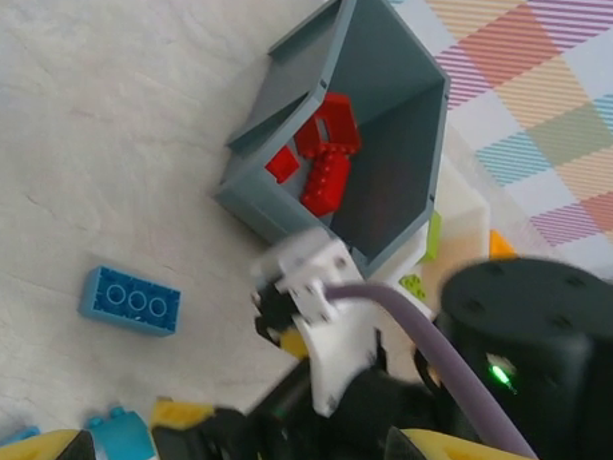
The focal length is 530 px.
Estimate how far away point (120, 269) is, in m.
0.38
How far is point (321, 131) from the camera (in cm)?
55.7
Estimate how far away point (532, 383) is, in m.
0.17
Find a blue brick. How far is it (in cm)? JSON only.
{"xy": [120, 298], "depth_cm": 34.6}
